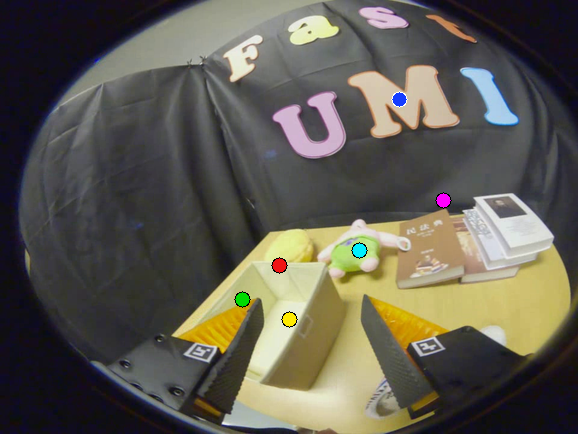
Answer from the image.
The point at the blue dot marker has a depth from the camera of 52.8 cm.
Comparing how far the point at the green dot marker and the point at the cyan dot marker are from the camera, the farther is the point at the cyan dot marker.
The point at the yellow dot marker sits 41.2 cm from the camera.
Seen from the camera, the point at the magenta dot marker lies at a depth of 62.7 cm.
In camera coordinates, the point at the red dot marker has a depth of 38.2 cm.
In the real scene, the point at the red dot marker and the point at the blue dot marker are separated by 76.1 cm, point to point.
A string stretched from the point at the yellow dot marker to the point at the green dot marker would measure 12.9 cm.
